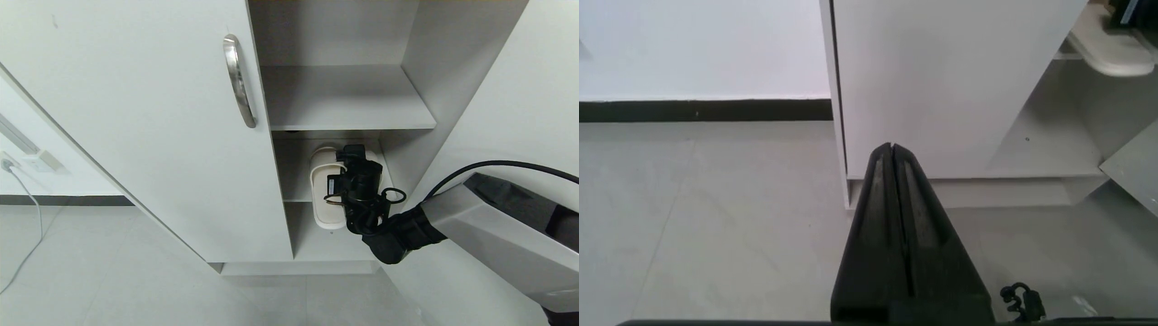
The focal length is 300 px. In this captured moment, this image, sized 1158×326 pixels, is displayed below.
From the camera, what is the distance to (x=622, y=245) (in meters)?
0.516

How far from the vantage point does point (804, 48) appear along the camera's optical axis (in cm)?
54.3

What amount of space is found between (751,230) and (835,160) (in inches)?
8.37

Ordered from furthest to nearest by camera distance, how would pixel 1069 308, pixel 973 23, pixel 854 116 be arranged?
pixel 1069 308
pixel 854 116
pixel 973 23

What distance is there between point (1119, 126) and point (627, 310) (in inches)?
31.99

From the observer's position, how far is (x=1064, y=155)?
0.489 metres

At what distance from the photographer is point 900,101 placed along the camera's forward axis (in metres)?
0.340

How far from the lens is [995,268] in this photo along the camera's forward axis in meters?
0.520

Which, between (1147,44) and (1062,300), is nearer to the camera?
(1147,44)

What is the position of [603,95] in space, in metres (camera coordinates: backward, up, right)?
(-0.609, 0.140, -0.551)

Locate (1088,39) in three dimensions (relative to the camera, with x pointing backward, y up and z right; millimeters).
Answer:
(-317, 132, 234)

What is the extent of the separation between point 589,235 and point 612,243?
0.048m

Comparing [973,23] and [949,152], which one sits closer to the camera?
[973,23]

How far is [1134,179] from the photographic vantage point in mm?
435

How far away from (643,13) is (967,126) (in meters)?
0.543

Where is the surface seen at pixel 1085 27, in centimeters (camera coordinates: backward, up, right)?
(-32.8, 14.9, 23.9)

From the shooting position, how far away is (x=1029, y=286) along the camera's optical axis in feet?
1.655

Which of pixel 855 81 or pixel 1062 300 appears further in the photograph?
pixel 1062 300

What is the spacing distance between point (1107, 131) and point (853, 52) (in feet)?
1.430

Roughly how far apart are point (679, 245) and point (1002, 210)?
1.977 ft

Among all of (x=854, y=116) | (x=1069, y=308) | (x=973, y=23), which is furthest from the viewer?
(x=1069, y=308)

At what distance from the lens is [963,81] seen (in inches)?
12.58

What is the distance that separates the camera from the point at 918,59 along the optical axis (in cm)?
29.6
